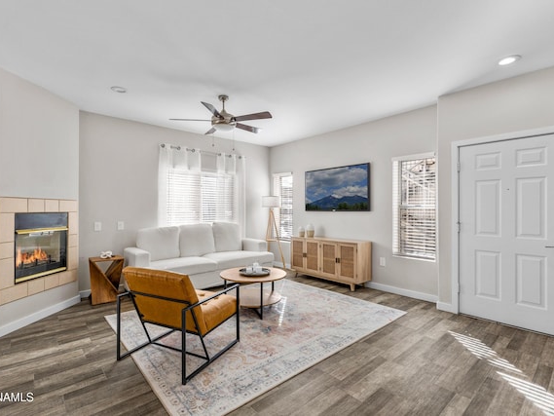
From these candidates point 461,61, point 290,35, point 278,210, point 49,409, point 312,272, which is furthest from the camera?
point 278,210

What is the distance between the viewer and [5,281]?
298 centimetres

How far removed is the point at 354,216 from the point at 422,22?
3.26 m

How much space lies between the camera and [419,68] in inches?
121

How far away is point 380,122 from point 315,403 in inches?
163

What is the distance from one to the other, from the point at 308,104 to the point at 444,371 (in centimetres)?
335

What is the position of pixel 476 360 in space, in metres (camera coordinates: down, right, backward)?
(1.32, 1.72, -2.57)

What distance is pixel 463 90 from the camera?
3.61 m

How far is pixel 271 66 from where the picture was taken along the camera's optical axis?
2980 millimetres

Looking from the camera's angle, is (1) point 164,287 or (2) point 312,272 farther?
(2) point 312,272

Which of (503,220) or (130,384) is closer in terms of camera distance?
(130,384)

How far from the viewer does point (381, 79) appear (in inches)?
130

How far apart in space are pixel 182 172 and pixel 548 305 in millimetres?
5315

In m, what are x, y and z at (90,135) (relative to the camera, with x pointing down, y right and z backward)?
(-1.07, -2.79, -4.25)

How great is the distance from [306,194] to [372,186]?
1.44 metres

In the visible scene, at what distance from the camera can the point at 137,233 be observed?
4.62 metres

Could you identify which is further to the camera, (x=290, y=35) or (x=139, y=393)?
(x=290, y=35)

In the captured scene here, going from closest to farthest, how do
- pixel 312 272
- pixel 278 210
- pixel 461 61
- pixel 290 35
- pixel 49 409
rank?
pixel 49 409 < pixel 290 35 < pixel 461 61 < pixel 312 272 < pixel 278 210

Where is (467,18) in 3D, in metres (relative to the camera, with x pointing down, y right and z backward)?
(-1.43, 1.43, -2.24)

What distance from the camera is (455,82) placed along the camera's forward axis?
11.1ft

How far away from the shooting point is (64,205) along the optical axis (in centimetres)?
375

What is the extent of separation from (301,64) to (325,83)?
21.2 inches

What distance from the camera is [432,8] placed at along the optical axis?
6.98 ft
